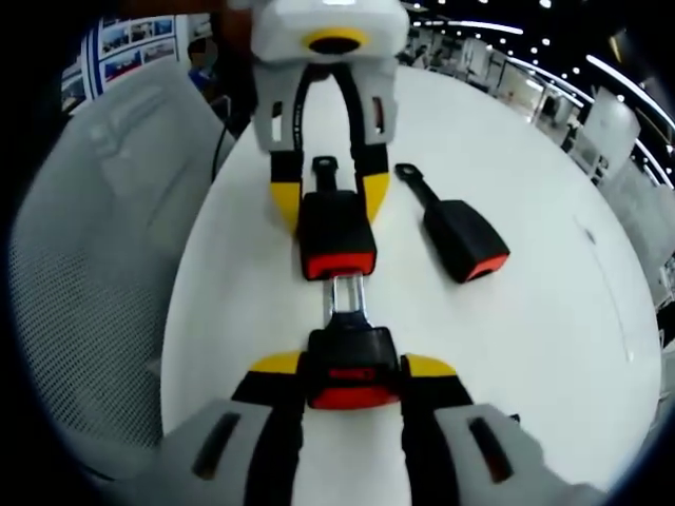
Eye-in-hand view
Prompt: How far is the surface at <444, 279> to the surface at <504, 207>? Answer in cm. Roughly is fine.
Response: around 16 centimeters

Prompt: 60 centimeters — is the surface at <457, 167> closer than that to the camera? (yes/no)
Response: yes

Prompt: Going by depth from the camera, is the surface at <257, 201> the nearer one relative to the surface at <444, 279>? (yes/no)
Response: no

